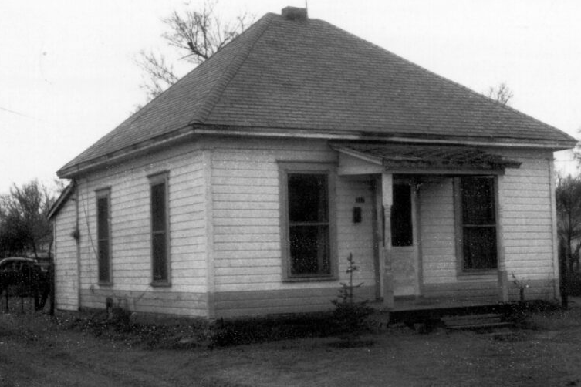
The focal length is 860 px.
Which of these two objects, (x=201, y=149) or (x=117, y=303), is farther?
(x=117, y=303)

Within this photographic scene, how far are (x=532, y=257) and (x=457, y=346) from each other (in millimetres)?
5359

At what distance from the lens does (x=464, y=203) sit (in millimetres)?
17363

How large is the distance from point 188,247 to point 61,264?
784 centimetres

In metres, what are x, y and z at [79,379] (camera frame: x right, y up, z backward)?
(-2.93, -2.59, -11.98)

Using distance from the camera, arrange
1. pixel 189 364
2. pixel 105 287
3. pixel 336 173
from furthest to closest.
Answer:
pixel 105 287
pixel 336 173
pixel 189 364

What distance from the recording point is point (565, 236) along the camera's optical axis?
38.1 m

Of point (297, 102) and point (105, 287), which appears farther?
point (105, 287)

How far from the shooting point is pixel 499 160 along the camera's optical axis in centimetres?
1596

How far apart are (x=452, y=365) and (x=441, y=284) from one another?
5398 millimetres

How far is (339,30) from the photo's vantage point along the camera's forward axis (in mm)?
20647

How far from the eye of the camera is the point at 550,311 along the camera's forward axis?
17748mm

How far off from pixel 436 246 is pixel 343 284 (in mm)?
3131

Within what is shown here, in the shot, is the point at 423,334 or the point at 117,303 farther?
the point at 117,303

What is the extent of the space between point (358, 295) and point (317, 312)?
1011mm

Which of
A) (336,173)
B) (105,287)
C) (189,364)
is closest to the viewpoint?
(189,364)

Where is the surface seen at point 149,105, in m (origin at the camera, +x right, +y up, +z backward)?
(-3.31, 2.07, -20.23)

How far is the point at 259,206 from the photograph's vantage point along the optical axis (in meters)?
15.3

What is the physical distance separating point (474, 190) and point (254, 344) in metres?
5.89

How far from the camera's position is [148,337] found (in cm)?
1579

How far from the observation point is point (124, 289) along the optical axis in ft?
60.4

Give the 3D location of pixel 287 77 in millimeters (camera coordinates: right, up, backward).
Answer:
(-62, 2332, -17377)

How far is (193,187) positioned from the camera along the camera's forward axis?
15.2m
